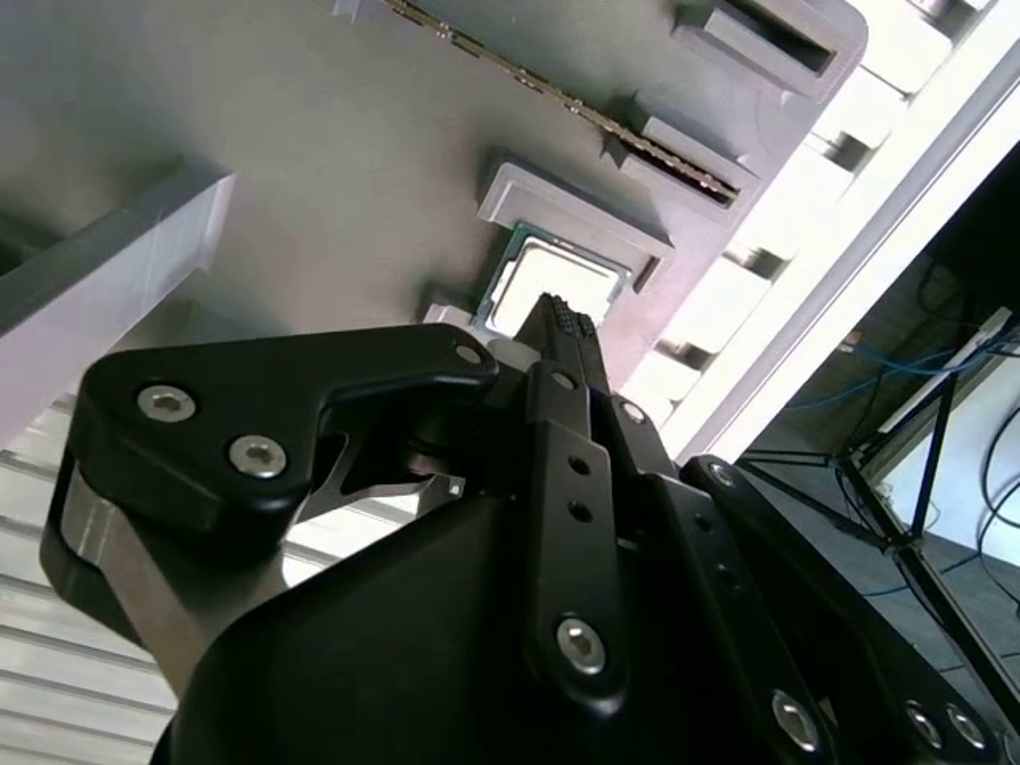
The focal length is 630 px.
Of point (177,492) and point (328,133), point (177,492) is higher.
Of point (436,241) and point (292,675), point (292,675) is higher.
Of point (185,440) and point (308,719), point (308,719) is higher.
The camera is 7.3 inches above the work surface.
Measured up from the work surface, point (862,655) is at 5.3 inches.
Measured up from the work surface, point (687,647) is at 5.5 inches.
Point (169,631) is 5.7 inches above the work surface.
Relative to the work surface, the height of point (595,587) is 5.4 inches.
